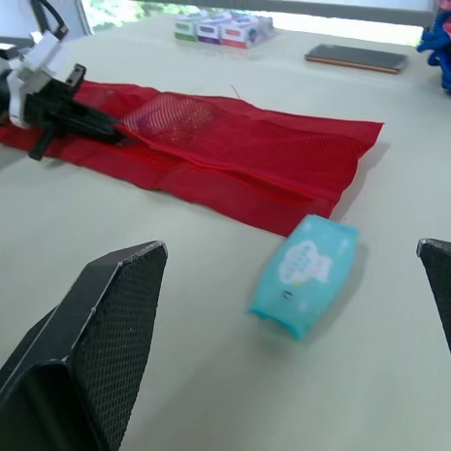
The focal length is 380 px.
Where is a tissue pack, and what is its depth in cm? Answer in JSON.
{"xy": [305, 274], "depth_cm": 25.0}
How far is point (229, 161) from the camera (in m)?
0.377
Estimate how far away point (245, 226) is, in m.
0.321
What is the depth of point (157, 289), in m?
0.094
